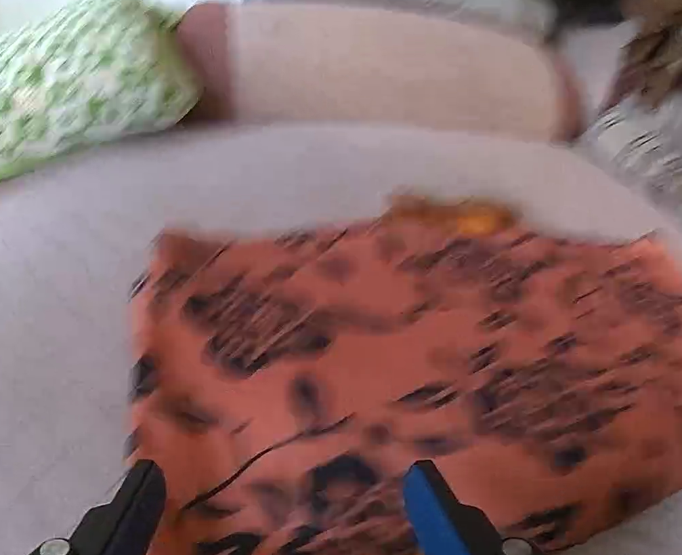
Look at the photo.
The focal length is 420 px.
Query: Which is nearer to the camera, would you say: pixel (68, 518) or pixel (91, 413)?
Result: Pixel (68, 518).
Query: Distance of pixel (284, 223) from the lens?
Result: 36.0 centimetres.
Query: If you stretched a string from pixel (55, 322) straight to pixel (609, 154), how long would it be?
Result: 92.7 centimetres.
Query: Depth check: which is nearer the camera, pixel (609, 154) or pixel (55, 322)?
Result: Pixel (55, 322).
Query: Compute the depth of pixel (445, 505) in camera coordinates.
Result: 8.6 centimetres.
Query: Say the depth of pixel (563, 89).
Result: 71.3 centimetres.
